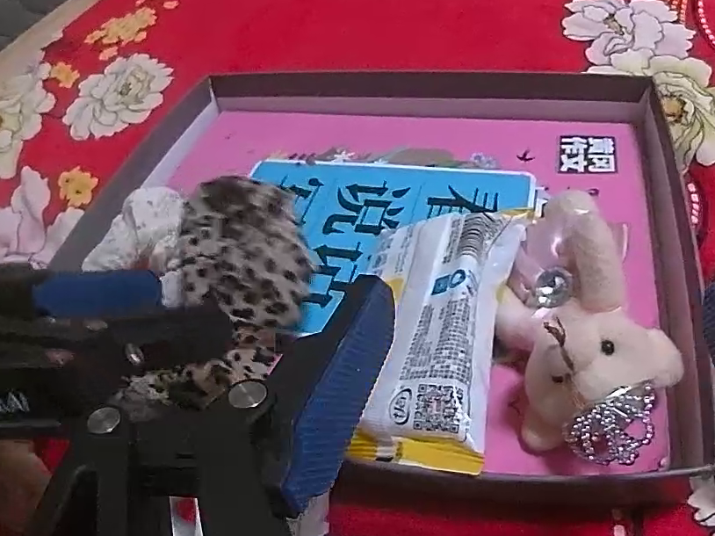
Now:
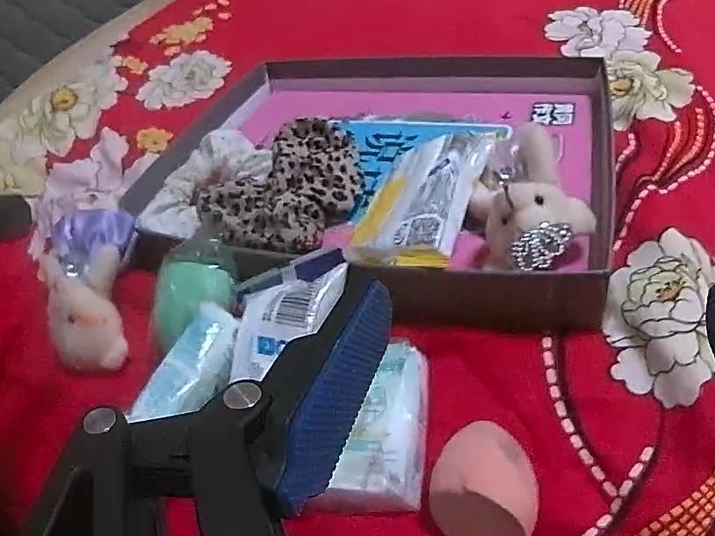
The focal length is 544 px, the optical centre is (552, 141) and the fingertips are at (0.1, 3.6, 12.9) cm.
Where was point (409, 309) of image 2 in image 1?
[428, 495]
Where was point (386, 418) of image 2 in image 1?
out of view
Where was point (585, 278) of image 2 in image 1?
[678, 476]
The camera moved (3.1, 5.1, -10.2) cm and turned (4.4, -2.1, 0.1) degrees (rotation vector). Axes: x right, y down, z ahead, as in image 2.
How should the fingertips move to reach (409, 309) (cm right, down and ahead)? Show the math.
Same point in image 1: (428, 495)
Lens distortion: too large to triangulate
Depth ≈ 24.5 cm
Right of the camera ≈ -6.8 cm
Down from the camera ≈ 8.0 cm
From the fingertips = (right, down, depth) - fingertips = (-6.8, 8.0, 24.5) - (0.1, 3.6, 12.9) = (-6.9, 4.4, 11.6) cm
If I closed now, would that point be between the fingertips? no
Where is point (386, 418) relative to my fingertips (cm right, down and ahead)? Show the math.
Same point in image 1: out of view, so can't triangulate
Depth ≈ 19.0 cm
Right of the camera ≈ -6.6 cm
Down from the camera ≈ 11.1 cm
From the fingertips = (right, down, depth) - fingertips = (-6.6, 11.1, 19.0) - (0.1, 3.6, 12.9) = (-6.7, 7.5, 6.1) cm
If I closed now, would that point be between the fingertips? no
